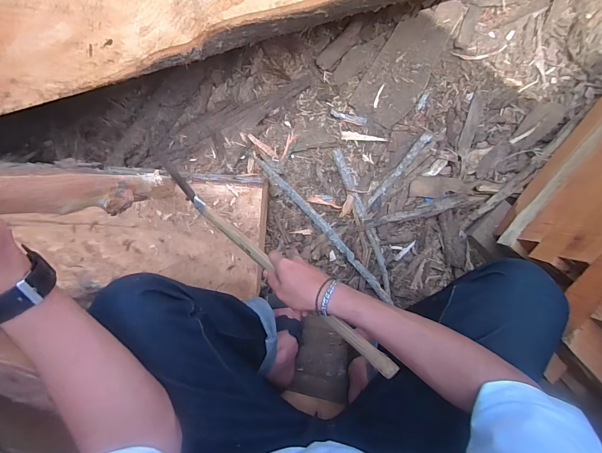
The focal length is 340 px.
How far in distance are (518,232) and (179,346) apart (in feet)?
2.321

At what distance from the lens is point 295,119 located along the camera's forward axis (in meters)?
0.902

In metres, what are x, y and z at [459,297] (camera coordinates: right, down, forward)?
(0.213, 0.095, 0.457)

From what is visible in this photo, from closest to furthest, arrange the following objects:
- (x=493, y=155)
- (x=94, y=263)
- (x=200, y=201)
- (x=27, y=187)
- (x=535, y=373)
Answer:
(x=27, y=187), (x=535, y=373), (x=200, y=201), (x=94, y=263), (x=493, y=155)

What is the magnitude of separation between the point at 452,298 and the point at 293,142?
576mm

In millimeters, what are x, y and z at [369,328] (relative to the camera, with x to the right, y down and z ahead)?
(90, 133, 446)

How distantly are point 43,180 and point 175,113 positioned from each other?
2.107 feet

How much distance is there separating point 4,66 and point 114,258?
0.397m

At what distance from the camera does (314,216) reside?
0.928 meters

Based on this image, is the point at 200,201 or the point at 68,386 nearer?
the point at 68,386

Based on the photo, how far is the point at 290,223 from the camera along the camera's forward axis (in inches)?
36.54

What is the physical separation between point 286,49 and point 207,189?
0.462m

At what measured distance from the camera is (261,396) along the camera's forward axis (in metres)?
0.499

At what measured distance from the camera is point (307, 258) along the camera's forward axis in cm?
93.5

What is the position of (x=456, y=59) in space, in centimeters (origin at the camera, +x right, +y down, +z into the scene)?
(40.1, -42.9, 87.5)

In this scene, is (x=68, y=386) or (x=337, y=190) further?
(x=337, y=190)

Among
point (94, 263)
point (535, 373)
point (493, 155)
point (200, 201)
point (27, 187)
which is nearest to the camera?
point (27, 187)

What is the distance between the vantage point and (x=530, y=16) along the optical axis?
2.854 ft

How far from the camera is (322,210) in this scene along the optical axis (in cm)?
92.5

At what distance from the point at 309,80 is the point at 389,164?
0.308 metres

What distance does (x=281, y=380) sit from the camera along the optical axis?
0.715 meters

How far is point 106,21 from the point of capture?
596 millimetres

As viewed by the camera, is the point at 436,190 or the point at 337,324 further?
the point at 436,190
